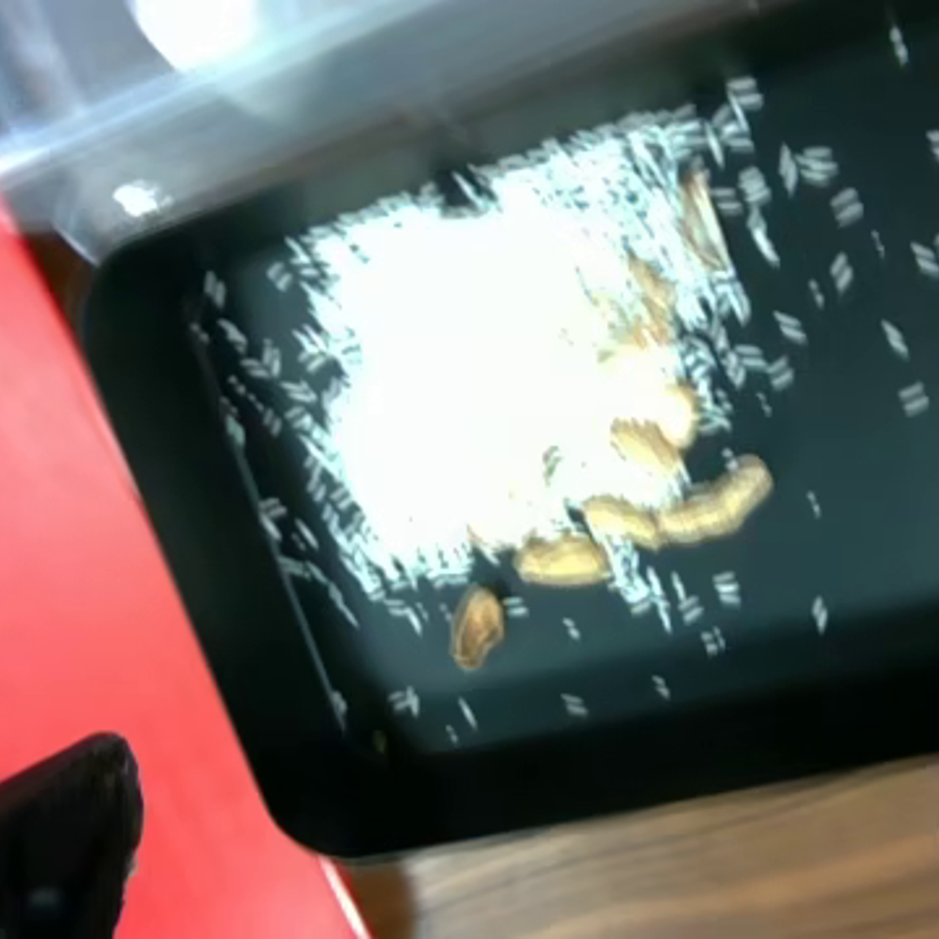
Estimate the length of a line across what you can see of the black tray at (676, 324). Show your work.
Physical size ≈ 18.8 cm
Edge pixels: (626, 62), (763, 780)
Size in pixels = sqrt((763 - 626)^2 + (780 - 62)^2) = 731 px
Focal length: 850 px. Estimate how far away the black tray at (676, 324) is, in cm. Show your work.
Depth = focal length * physical size / size in pixels = 850 * 18.8 / 731 = 21.9 cm
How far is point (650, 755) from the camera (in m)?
0.251
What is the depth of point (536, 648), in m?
0.262
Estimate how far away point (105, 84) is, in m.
0.235
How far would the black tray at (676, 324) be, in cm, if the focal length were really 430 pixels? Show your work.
Depth = focal length * physical size / size in pixels = 430 * 18.8 / 731 = 11.1 cm
